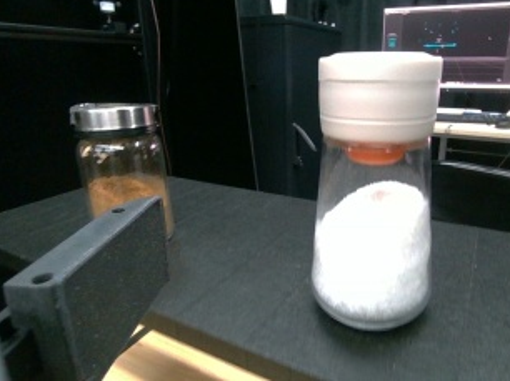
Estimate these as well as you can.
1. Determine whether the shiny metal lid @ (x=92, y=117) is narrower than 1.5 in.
Yes
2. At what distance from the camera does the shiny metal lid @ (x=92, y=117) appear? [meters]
0.255 m
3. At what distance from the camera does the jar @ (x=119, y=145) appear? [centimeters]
26.2 cm
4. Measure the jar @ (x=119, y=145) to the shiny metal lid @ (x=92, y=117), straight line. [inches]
1.0 in
